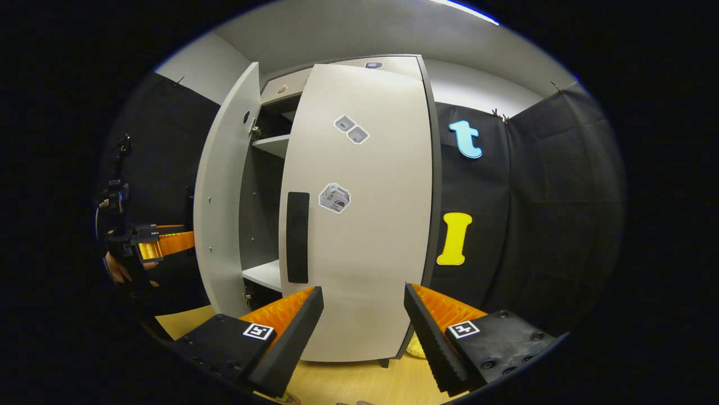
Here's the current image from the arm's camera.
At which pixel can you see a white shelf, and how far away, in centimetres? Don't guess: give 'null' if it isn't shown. (x=264, y=274), 43.1 centimeters
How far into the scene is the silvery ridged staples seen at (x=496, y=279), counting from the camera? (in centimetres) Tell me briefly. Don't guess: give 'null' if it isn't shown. null
